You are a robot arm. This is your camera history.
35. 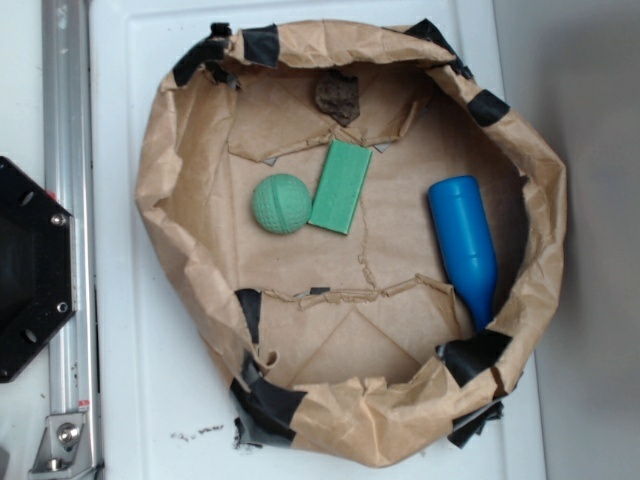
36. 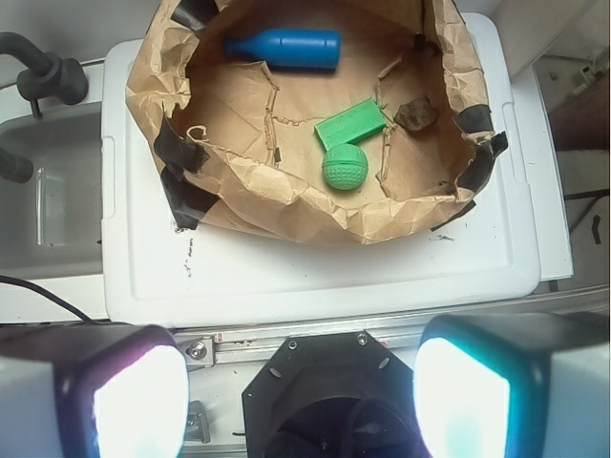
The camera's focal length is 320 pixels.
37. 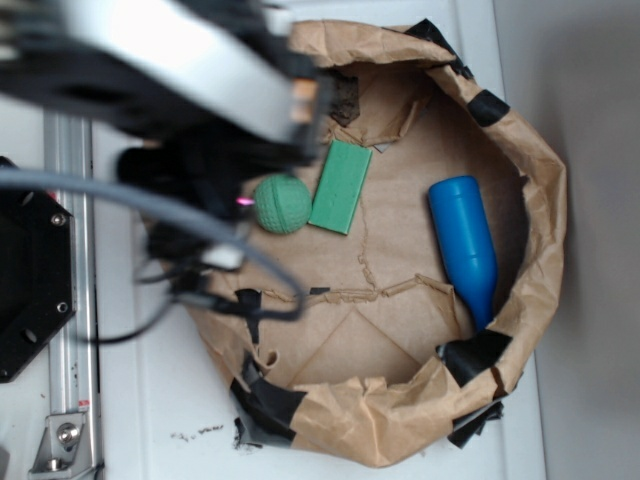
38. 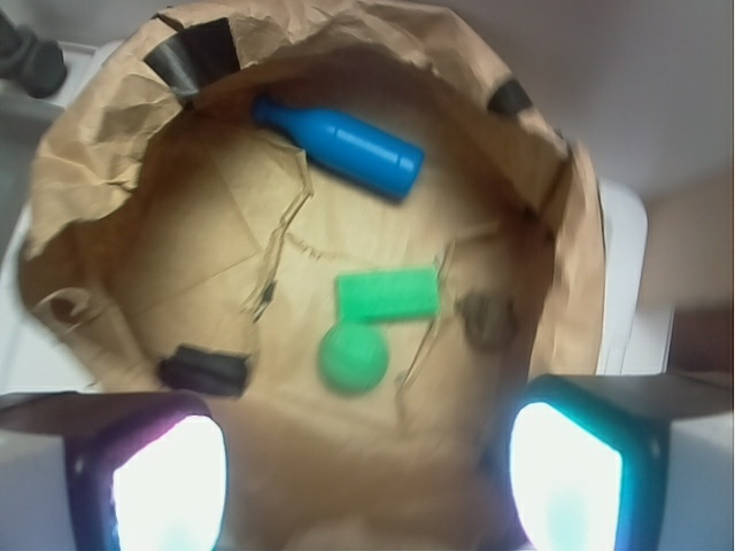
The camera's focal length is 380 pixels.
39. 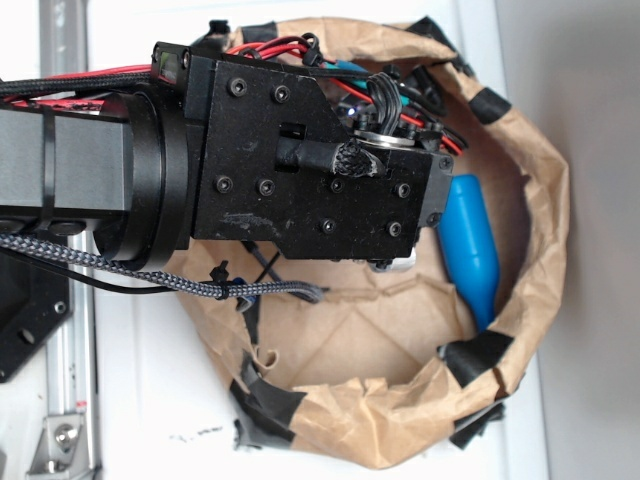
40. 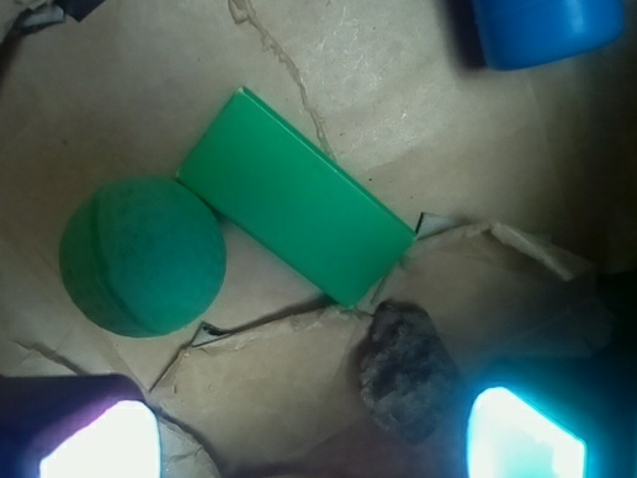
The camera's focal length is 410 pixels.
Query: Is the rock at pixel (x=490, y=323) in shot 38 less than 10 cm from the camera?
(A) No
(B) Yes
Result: A
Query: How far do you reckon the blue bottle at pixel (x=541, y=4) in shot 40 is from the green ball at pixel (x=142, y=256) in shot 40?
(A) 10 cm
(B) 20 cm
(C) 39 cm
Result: A
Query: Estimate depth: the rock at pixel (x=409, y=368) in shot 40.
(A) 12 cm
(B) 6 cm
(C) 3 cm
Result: A
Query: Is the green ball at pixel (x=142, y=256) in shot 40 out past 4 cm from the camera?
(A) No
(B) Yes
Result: B
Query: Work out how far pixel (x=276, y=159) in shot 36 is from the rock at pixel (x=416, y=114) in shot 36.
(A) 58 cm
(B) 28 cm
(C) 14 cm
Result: C
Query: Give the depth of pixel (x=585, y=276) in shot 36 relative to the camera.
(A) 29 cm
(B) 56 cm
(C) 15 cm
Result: A
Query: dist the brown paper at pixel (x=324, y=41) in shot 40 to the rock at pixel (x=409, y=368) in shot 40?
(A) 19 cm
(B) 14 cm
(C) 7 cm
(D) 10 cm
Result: D
